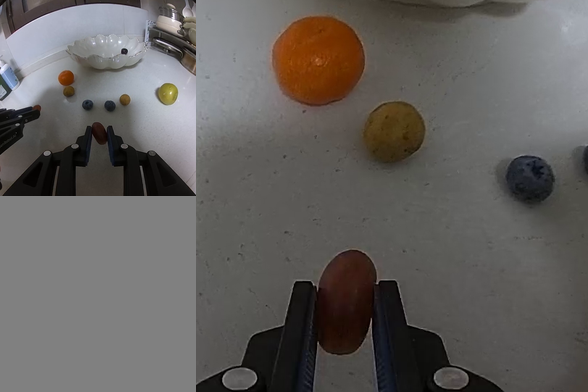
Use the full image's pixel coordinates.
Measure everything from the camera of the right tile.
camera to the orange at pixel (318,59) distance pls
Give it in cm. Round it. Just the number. 20
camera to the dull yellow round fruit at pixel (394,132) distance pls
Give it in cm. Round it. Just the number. 19
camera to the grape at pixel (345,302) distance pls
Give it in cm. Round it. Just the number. 11
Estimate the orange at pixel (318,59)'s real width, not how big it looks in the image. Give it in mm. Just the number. 44
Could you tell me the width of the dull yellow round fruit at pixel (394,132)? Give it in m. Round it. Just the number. 0.03
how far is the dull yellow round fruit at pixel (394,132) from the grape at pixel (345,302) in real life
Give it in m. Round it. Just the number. 0.09
